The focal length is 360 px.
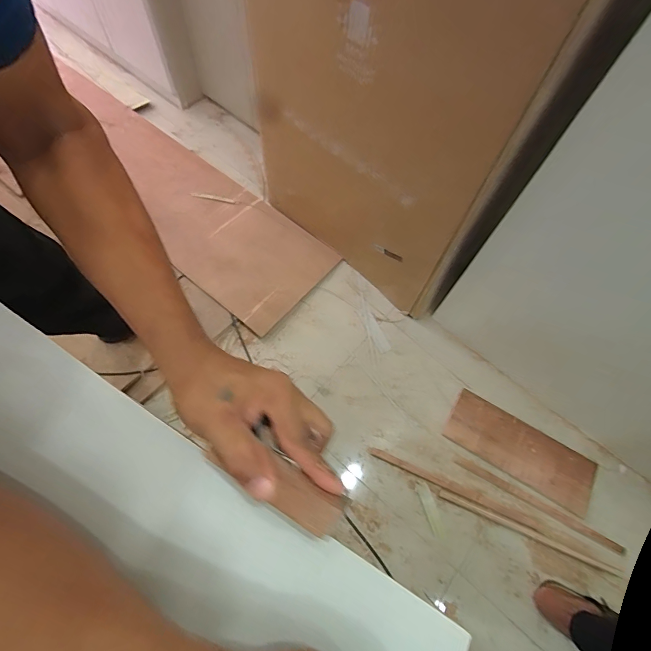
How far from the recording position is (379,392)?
45.90 inches

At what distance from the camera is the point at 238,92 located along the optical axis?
1575 millimetres

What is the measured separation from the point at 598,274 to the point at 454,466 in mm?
636

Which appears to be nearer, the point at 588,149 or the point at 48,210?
the point at 48,210

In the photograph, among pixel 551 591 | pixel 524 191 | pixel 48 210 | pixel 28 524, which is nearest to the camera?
pixel 28 524

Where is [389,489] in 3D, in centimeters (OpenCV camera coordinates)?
(18.4, 47.1, 103.8)

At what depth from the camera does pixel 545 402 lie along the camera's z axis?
3.794ft

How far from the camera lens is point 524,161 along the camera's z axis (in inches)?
28.84

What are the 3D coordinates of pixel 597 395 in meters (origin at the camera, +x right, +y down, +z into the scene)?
(0.731, 0.189, 0.968)

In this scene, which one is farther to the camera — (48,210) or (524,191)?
(524,191)

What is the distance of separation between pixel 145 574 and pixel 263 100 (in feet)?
4.047

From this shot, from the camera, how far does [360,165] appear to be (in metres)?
0.990

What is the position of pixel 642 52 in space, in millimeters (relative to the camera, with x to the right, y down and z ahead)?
(412, -356, 469)

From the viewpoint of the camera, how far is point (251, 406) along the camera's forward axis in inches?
10.09

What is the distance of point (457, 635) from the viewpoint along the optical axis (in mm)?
233

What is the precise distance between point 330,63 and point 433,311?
761mm

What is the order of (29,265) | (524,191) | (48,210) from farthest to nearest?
(524,191), (29,265), (48,210)

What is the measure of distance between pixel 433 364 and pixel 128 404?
3.507 ft

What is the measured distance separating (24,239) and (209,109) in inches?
57.07

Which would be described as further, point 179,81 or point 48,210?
point 179,81

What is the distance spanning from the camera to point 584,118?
0.594 m

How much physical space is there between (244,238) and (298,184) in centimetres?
30.7

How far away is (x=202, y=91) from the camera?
1701mm
